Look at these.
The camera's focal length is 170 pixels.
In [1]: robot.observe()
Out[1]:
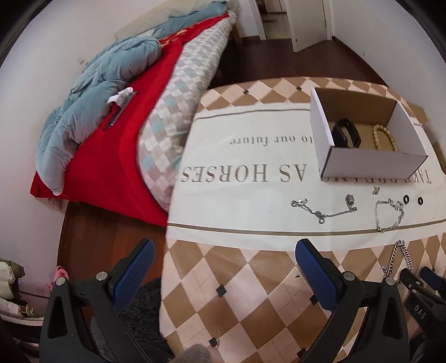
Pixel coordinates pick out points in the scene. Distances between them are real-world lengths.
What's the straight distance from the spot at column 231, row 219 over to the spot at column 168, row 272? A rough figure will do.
around 12 centimetres
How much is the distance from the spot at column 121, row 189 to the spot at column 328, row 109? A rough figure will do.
around 51 centimetres
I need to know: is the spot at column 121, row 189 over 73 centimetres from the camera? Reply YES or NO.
NO
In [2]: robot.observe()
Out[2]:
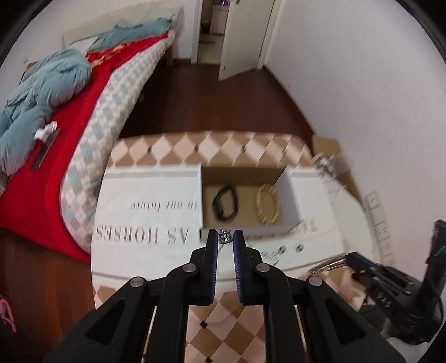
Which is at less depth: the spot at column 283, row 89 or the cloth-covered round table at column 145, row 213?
the cloth-covered round table at column 145, row 213
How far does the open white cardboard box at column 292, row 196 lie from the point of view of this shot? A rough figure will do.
around 31 centimetres
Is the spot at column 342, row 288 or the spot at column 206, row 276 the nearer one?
the spot at column 206, row 276
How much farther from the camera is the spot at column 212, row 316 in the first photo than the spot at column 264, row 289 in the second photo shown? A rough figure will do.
12 centimetres
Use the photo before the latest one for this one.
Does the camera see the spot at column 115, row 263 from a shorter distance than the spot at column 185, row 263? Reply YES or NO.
NO
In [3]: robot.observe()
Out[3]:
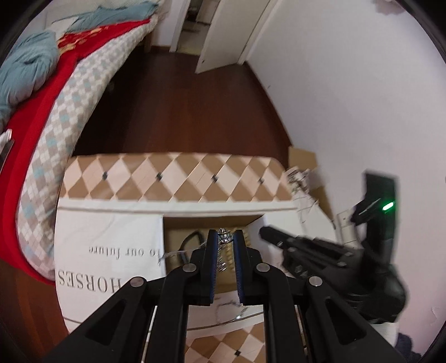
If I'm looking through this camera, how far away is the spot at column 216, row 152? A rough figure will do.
around 102 centimetres
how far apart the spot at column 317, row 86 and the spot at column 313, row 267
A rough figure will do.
around 121 centimetres
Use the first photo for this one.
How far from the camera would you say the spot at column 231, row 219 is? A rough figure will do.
around 23 centimetres
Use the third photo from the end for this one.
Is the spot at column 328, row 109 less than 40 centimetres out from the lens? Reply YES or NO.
YES
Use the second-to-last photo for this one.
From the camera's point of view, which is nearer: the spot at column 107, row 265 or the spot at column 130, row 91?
the spot at column 107, row 265
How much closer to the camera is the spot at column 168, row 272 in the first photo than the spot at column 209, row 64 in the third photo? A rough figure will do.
115 centimetres
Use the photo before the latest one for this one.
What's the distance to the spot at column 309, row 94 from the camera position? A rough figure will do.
around 114 centimetres
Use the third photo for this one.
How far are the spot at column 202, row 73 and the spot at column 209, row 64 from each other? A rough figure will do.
around 14 centimetres
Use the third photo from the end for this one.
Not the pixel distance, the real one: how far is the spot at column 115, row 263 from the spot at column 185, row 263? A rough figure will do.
around 88 centimetres
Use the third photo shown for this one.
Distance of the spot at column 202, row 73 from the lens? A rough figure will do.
around 139 centimetres
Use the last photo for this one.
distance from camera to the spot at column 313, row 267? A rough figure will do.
around 11 centimetres
